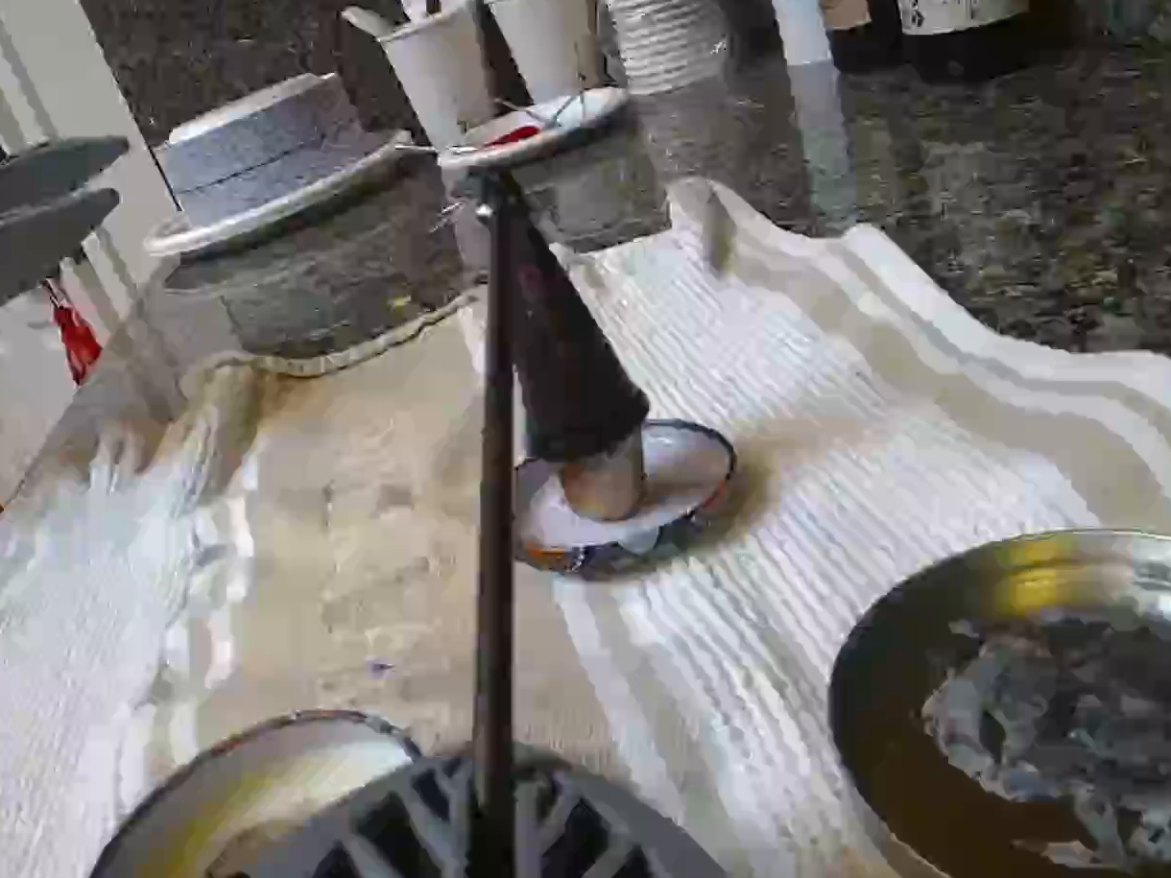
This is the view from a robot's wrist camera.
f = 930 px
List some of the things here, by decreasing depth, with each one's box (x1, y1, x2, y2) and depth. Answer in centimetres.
1. white cup: [378, 1, 495, 147]; 79.1 cm
2. white plate: [437, 85, 630, 170]; 69.9 cm
3. white plate: [518, 420, 735, 550]; 22.4 cm
4. dark cone: [485, 172, 649, 464]; 19.3 cm

